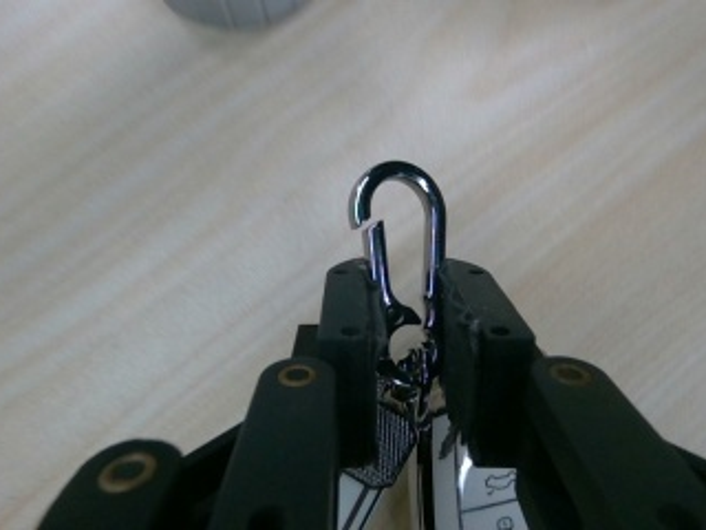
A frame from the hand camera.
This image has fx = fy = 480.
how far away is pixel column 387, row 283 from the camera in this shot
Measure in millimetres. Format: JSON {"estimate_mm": 102}
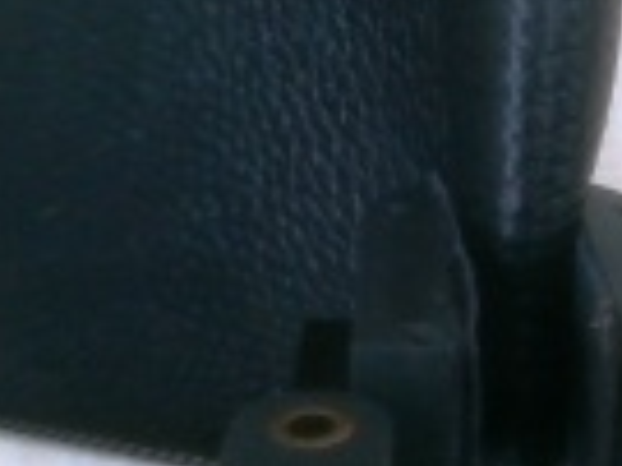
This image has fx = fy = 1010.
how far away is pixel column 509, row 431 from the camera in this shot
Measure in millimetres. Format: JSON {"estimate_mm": 93}
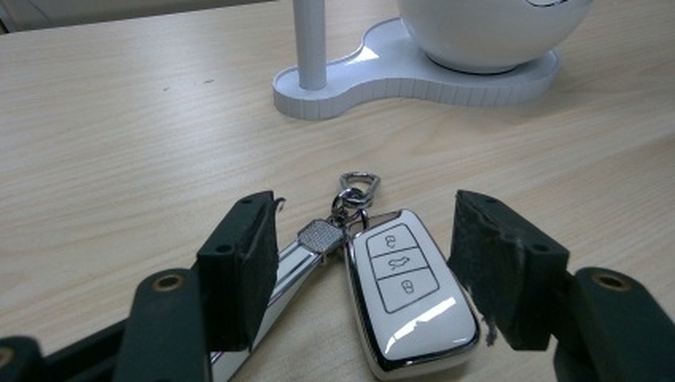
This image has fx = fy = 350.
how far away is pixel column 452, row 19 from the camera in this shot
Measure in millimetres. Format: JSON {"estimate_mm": 224}
